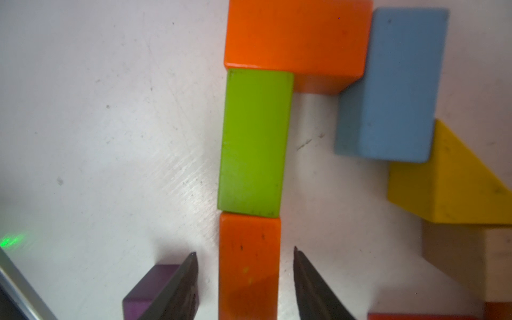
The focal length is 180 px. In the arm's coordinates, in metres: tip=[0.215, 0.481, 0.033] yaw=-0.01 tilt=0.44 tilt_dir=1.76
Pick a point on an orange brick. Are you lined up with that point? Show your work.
Orange brick: at (250, 263)
Going straight down, the gripper lands at: (249, 262)
Error right in the image ~ 0.001 m
Error up in the image ~ 0.005 m
Image right, in the arm's axes = (cos(yaw), sin(yaw)) = (cos(-0.01), sin(-0.01)) = (1.000, -0.010)
Image up, in the arm's axes = (-sin(yaw), cos(yaw)) = (0.010, 1.000)
Move = error right * image right + error up * image up = 0.001 * (1.000, -0.010) + 0.005 * (0.010, 1.000) = (0.001, 0.005) m
Target = tip + move = (0.215, 0.481) + (0.001, 0.005) = (0.216, 0.486) m
Length of the move = sqrt(0.001**2 + 0.005**2) = 0.005 m
Lined up (within 0.02 m)? 0.005 < 0.02, so yes
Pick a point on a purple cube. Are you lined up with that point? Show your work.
Purple cube: at (149, 288)
Going straight down, the gripper lands at: (249, 262)
Error right in the image ~ -0.057 m
Error up in the image ~ -0.019 m
Image right, in the arm's axes = (cos(yaw), sin(yaw)) = (cos(-0.01), sin(-0.01)) = (1.000, -0.010)
Image up, in the arm's axes = (-sin(yaw), cos(yaw)) = (0.010, 1.000)
Move = error right * image right + error up * image up = -0.057 * (1.000, -0.010) + (-0.019) * (0.010, 1.000) = (-0.057, -0.018) m
Target = tip + move = (0.215, 0.481) + (-0.057, -0.018) = (0.158, 0.463) m
Length of the move = sqrt((-0.057)**2 + (-0.018)**2) = 0.060 m
Lined up (within 0.02 m)? 0.060 >= 0.02, so no
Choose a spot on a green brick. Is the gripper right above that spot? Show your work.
Green brick: at (254, 142)
Going straight down, the gripper lands at: (249, 262)
Error right in the image ~ 0.003 m
Error up in the image ~ 0.059 m
Image right, in the arm's axes = (cos(yaw), sin(yaw)) = (cos(-0.01), sin(-0.01)) = (1.000, -0.010)
Image up, in the arm's axes = (-sin(yaw), cos(yaw)) = (0.010, 1.000)
Move = error right * image right + error up * image up = 0.003 * (1.000, -0.010) + 0.059 * (0.010, 1.000) = (0.004, 0.059) m
Target = tip + move = (0.215, 0.481) + (0.004, 0.059) = (0.219, 0.540) m
Length of the move = sqrt(0.004**2 + 0.059**2) = 0.059 m
Lined up (within 0.02 m)? 0.059 >= 0.02, so no
